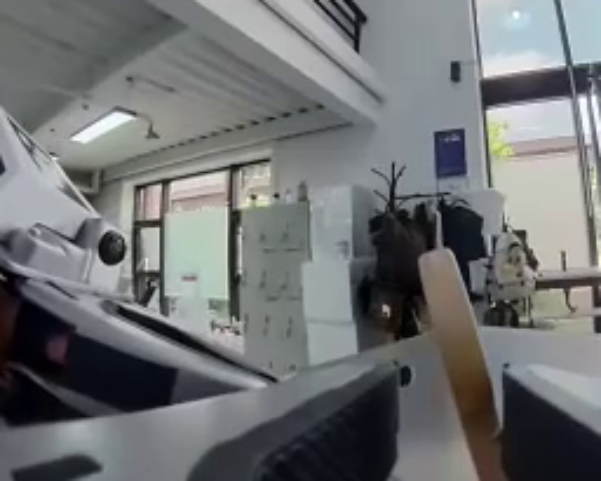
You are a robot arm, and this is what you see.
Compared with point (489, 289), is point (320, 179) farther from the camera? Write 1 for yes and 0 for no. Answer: 1
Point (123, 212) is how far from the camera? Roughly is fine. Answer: It's 6.6 m away.
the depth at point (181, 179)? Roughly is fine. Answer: The depth is 5.8 m.
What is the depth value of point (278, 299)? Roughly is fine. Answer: I'd estimate 3.5 m.
